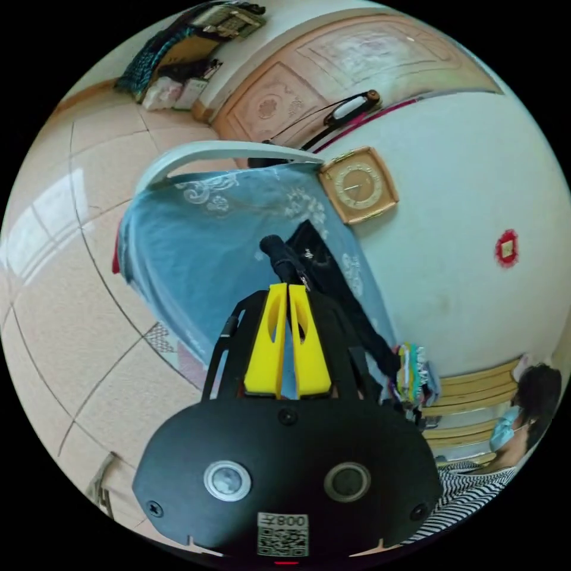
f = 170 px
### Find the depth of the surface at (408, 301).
roughly 1444 mm

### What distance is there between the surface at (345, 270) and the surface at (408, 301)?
roughly 993 mm

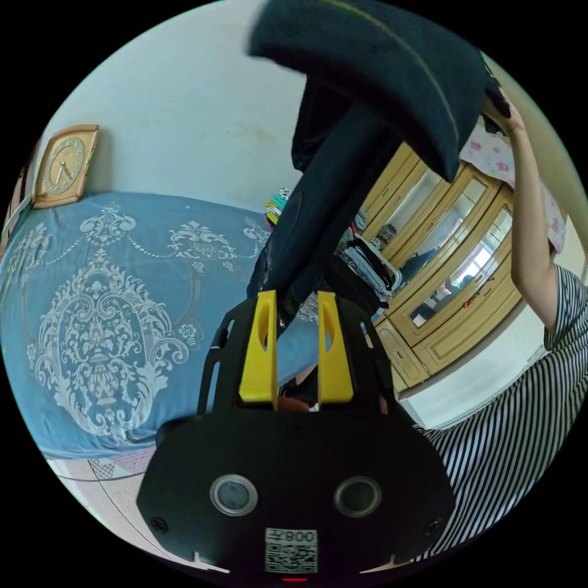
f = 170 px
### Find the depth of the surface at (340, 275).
roughly 1129 mm

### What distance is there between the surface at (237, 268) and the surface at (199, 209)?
roughly 645 mm

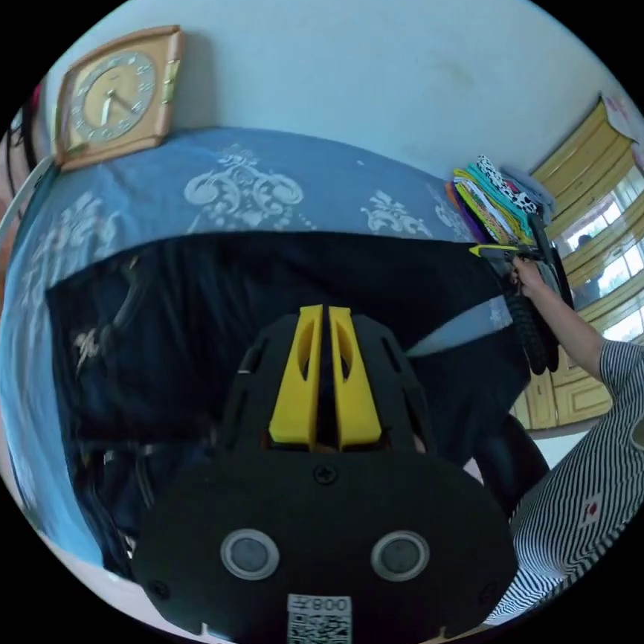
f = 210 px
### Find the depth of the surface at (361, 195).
roughly 594 mm

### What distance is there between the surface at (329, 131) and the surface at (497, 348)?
roughly 1115 mm

